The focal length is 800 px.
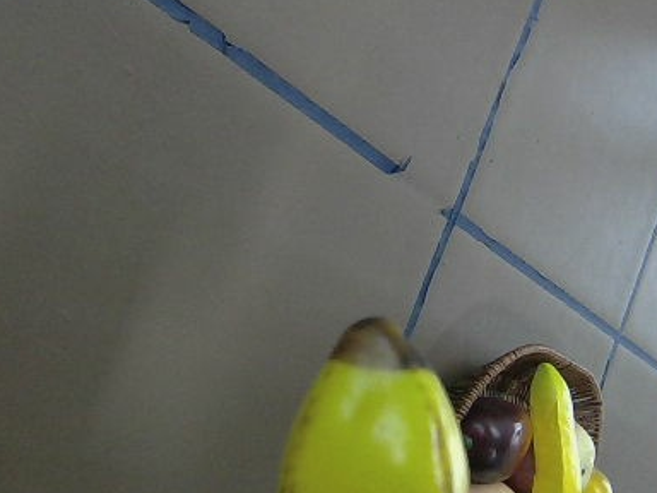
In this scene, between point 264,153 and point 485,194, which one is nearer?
point 264,153

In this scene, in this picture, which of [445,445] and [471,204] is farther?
[471,204]

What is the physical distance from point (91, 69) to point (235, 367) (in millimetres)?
204

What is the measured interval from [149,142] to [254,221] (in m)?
0.091

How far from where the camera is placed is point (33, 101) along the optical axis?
353mm

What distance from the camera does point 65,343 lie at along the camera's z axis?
39.6cm

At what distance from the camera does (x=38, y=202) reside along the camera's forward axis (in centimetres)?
36.7

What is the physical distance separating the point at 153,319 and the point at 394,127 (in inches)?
8.65

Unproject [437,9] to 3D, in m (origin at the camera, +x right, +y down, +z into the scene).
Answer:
(0.076, -0.167, 0.555)

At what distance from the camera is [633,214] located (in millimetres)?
888

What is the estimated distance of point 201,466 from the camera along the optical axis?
485 mm

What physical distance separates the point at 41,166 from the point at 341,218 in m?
0.219

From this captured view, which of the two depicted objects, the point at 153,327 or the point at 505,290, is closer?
the point at 153,327

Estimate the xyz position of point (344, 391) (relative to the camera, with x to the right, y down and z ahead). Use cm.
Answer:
(0.5, 4.8, 27.0)

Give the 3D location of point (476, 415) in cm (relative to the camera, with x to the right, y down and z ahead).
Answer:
(11.3, 12.9, 62.6)

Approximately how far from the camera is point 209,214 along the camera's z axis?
0.446m

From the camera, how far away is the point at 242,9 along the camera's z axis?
1.405 feet

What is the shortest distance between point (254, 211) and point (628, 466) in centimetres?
77.6

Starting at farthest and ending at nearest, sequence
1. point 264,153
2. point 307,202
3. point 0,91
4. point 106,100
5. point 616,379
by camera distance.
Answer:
point 616,379 → point 307,202 → point 264,153 → point 106,100 → point 0,91

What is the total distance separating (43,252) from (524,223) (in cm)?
45.8

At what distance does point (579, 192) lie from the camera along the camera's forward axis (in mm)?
778

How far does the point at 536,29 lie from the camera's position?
656 mm

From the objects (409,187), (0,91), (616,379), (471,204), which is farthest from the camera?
(616,379)
